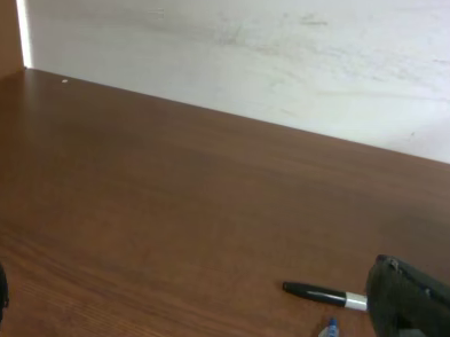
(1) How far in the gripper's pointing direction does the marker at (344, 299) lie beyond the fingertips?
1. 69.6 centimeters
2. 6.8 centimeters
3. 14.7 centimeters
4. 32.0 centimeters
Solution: 3. 14.7 centimeters
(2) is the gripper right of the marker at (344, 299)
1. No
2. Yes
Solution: 1. No
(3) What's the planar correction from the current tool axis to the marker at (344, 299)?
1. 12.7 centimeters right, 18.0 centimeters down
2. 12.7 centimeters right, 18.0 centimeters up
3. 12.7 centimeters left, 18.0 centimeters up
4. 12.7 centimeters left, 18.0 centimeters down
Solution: 1. 12.7 centimeters right, 18.0 centimeters down
